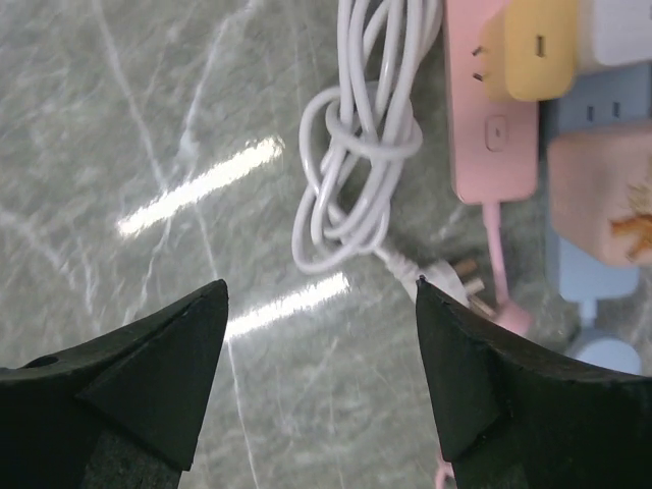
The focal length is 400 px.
### If the picture loses rows of pixels from its top, does the pink power strip at 494,134 outlast the yellow plug at 528,41?
yes

### Turn this photo upside down. Is the gripper then to the right or left of the yellow plug at 528,41?
right

